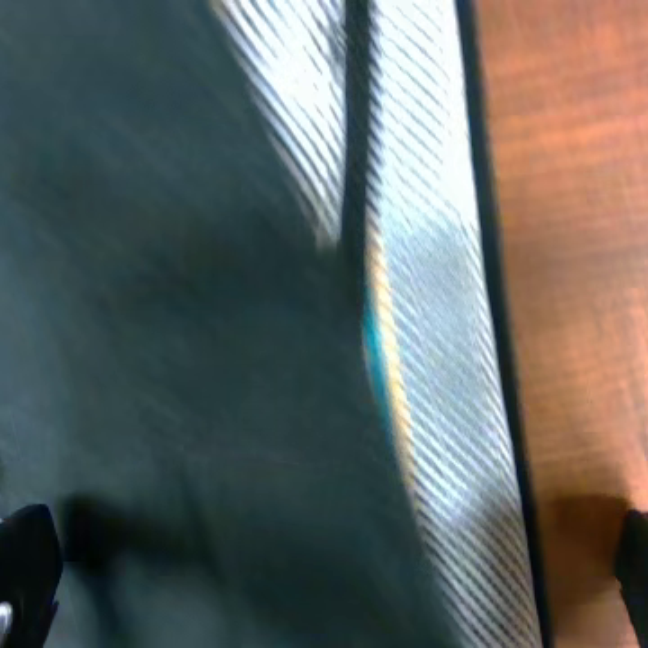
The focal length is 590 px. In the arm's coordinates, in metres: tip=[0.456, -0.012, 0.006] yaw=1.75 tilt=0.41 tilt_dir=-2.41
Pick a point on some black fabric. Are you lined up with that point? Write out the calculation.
Black fabric: at (29, 164)
Spot straight below the gripper: (361, 514)
Gap right in the picture ≈ -0.062 m
Gap up in the picture ≈ 0.063 m
Picture right, in the arm's axes = (cos(yaw), sin(yaw)) = (cos(1.75), sin(1.75)) = (-0.178, 0.984)
Picture up, in the arm's axes = (-sin(yaw), cos(yaw)) = (-0.984, -0.178)
Move = gap right × picture right + gap up × picture up = -0.062 × (-0.178, 0.984) + 0.063 × (-0.984, -0.178) = (-0.051, -0.072) m
Target = tip + move = (0.456, -0.012) + (-0.051, -0.072) = (0.405, -0.084) m
Length of the move = √((-0.051)² + (-0.072)²) = 0.088 m
Lined up (within 0.02 m)? 0.088 ≥ 0.02, so no
